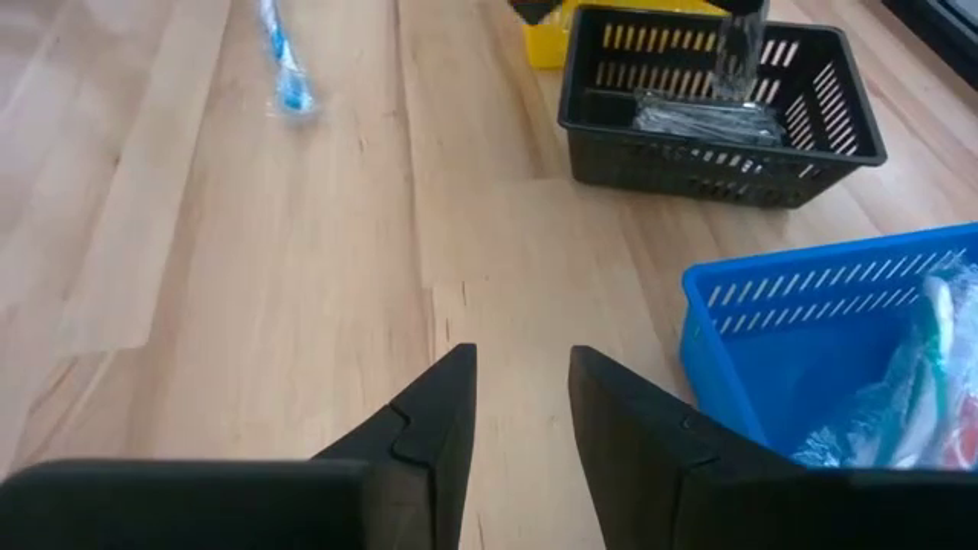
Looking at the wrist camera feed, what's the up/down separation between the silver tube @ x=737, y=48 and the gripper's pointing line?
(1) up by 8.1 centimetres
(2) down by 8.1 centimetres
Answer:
(1)
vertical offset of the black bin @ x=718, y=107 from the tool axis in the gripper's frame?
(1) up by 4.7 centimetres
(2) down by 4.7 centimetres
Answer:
(1)
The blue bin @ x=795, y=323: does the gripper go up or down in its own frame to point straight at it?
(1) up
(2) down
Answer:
(2)
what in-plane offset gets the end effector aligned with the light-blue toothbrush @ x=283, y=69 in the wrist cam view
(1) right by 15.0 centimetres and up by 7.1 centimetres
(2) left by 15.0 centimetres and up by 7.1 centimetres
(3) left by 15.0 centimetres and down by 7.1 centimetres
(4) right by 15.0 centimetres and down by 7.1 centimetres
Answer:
(2)
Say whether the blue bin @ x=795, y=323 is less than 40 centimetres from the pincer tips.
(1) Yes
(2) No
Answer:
(1)
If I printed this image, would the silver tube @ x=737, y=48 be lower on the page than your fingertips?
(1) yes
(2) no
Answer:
(2)
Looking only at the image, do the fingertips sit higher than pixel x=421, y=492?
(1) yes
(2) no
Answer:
(1)
